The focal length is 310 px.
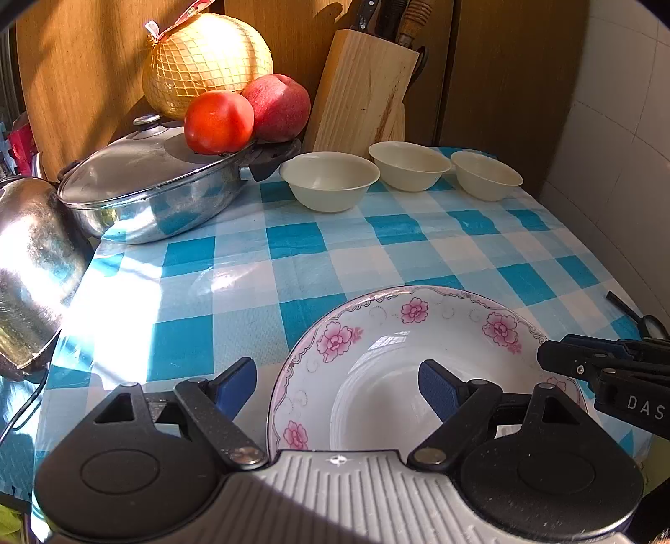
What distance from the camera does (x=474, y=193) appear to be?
0.413 meters

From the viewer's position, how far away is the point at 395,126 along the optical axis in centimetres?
42.3

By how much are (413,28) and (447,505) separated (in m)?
0.487

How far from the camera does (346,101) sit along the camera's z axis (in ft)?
1.248

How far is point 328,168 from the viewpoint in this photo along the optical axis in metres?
0.382

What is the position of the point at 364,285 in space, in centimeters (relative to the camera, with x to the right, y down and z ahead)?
(2.4, -0.4, 27.5)

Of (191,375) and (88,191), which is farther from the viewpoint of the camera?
(88,191)

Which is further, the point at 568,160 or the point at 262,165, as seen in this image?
the point at 568,160

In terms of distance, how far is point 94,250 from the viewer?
309 millimetres

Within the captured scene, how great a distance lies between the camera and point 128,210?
0.789 feet

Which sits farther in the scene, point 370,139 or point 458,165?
point 370,139

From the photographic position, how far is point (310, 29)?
1.128 ft

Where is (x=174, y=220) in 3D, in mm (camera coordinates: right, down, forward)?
(-166, -71, 282)

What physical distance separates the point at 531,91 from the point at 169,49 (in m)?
0.667

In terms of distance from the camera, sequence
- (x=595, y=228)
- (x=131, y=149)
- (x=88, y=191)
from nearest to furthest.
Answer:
(x=88, y=191) < (x=131, y=149) < (x=595, y=228)

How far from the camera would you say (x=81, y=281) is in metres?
0.279

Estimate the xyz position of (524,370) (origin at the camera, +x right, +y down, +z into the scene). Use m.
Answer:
(0.122, 0.052, 0.173)

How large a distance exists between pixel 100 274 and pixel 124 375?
145 millimetres

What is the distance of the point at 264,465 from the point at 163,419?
0.044 m

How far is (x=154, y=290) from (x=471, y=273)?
31.0 centimetres

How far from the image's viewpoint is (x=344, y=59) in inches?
13.13

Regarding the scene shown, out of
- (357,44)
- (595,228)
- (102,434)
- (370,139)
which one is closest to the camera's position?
(102,434)

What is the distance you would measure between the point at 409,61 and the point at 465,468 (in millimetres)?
476
